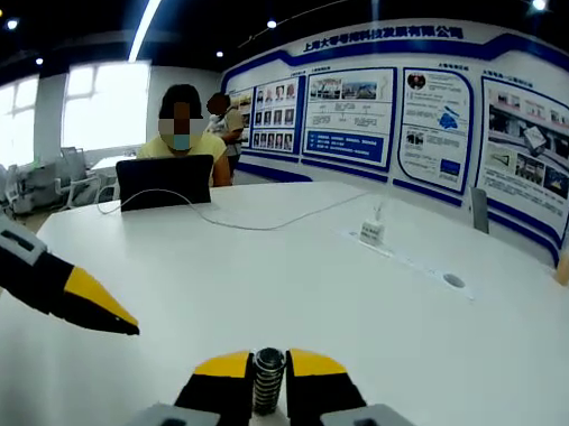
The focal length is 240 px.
Question: How far from the camera would you say the spot at (396,316) is? A rough figure will do.
Answer: ~0.2 meters.

Question: How far from the camera would you say the spot at (128,112) is? A rough figure will do.
Answer: ~3.5 meters.

Question: How far from the camera would you say the spot at (245,74) is? A rough figure will do.
Answer: ~3.7 meters.

Question: How far from the camera would you say the spot at (458,330) is? A rough figure will do.
Answer: ~0.2 meters.

Question: How far from the camera would you say the spot at (436,88) is? A rough figure will do.
Answer: ~1.5 meters.

